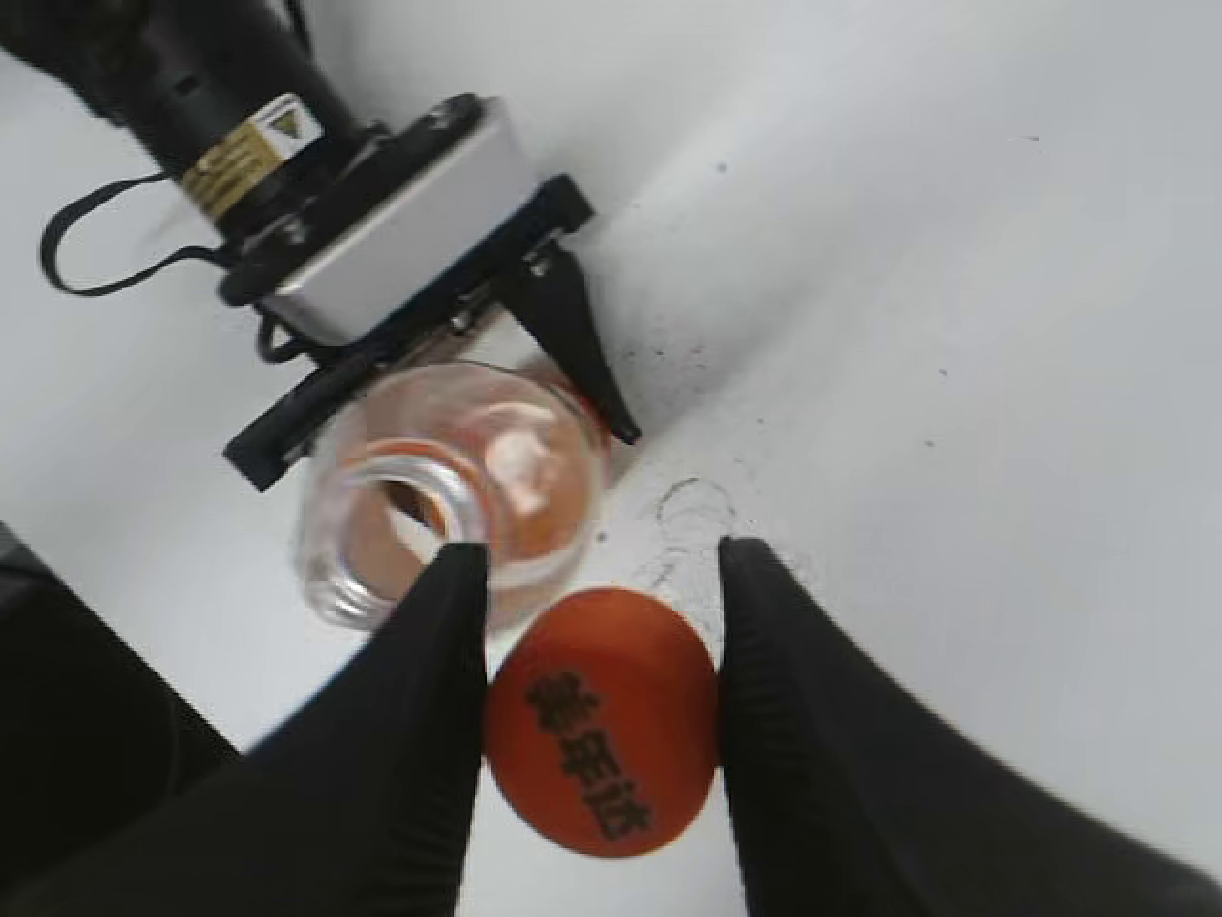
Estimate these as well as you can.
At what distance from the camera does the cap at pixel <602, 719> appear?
The cap at pixel <602, 719> sits about 10.4 centimetres away.
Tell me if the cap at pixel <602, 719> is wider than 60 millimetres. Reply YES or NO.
NO
